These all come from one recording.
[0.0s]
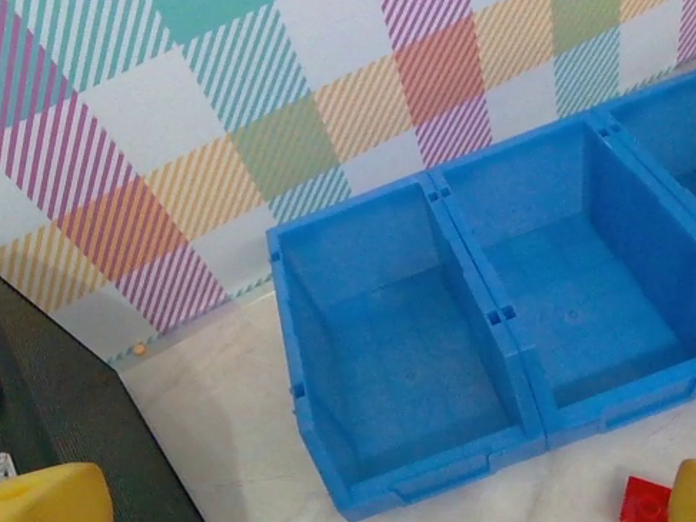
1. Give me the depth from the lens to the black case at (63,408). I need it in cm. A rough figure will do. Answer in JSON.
{"value_cm": 36}
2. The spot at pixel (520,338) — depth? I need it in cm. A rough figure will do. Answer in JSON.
{"value_cm": 36}
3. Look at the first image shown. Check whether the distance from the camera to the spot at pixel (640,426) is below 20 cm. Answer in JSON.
{"value": false}
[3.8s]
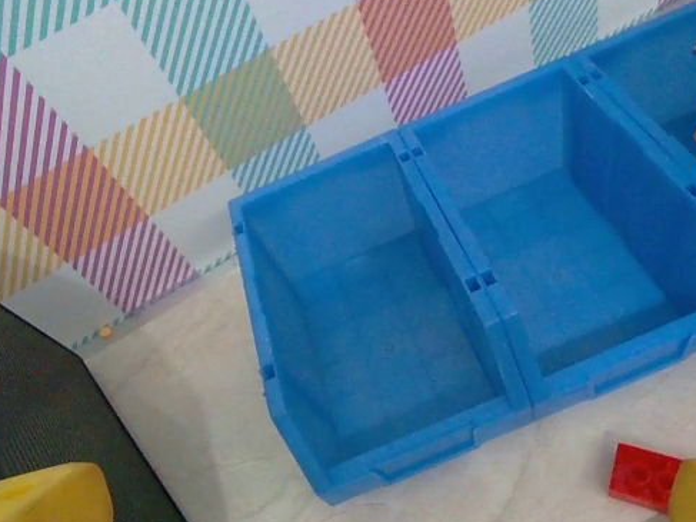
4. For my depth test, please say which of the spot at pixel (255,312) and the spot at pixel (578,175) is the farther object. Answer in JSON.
{"value": "spot at pixel (578,175)"}
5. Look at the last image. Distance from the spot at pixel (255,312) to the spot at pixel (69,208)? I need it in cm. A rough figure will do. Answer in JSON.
{"value_cm": 23}
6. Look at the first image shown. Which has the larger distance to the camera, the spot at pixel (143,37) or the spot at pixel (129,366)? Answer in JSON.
{"value": "spot at pixel (129,366)"}
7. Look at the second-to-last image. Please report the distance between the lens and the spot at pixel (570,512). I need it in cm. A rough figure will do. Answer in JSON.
{"value_cm": 38}
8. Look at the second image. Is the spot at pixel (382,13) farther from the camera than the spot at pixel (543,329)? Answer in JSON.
{"value": true}
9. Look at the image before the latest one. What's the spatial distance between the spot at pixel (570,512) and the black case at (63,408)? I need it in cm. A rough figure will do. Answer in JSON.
{"value_cm": 35}
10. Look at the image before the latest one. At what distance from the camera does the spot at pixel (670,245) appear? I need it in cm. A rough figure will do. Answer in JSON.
{"value_cm": 40}
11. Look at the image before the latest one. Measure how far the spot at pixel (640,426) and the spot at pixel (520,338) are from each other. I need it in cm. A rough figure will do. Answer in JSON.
{"value_cm": 14}
